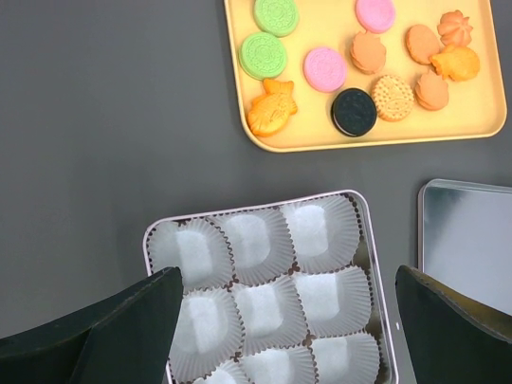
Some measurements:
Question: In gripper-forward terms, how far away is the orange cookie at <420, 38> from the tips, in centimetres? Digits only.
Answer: 32.7

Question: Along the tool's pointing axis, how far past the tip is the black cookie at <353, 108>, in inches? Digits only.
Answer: 9.4

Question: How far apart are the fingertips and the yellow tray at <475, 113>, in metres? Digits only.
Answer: 0.372

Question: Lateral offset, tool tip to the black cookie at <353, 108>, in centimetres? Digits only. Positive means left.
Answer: -6.2

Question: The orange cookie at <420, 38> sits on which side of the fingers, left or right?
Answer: right

